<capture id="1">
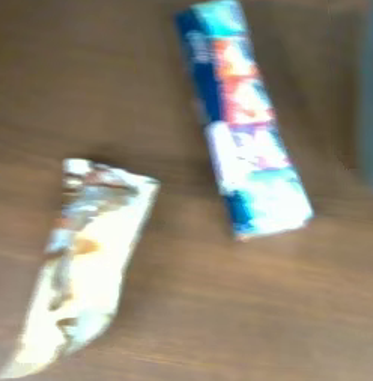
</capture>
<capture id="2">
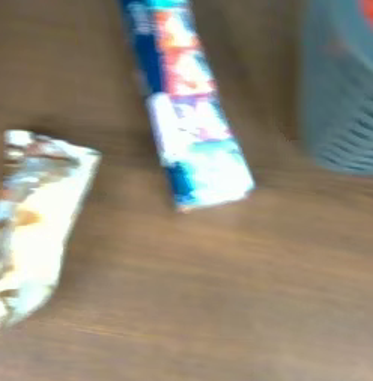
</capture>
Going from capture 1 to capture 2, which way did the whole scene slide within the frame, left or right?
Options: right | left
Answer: left
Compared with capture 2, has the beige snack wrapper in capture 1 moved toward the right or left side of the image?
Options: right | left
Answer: right
